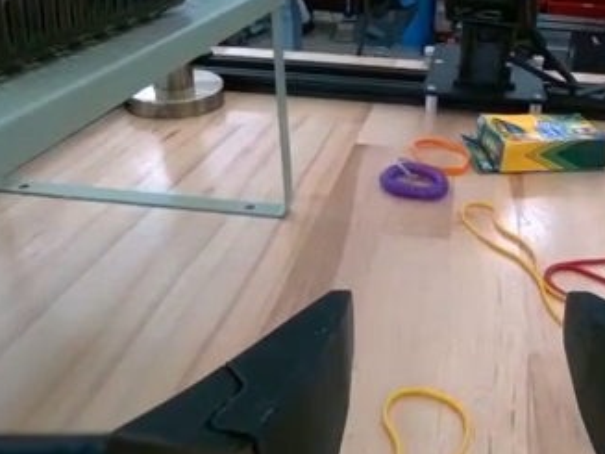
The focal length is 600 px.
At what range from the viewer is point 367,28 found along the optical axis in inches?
84.56

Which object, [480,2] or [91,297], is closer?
[91,297]

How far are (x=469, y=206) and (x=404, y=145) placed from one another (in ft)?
0.393

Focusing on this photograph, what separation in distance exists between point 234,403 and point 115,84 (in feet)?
0.519

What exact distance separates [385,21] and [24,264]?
205.4 centimetres

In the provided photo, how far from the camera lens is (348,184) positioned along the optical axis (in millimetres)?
468

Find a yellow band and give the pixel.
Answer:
(422, 447)

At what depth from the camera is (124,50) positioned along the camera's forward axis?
8.60 inches

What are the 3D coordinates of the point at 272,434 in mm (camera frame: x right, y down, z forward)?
(-3, 22, 66)

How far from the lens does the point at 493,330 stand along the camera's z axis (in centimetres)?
30.8

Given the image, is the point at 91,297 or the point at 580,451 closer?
the point at 580,451

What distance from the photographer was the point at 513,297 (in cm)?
33.1

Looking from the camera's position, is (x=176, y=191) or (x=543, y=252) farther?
(x=176, y=191)

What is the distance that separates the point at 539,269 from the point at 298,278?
5.80 inches

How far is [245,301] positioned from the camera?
343 mm

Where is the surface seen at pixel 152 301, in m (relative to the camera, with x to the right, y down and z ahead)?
(-0.080, 0.040, 0.348)

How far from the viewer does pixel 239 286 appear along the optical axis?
0.356 metres

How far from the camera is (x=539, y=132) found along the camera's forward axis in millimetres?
484
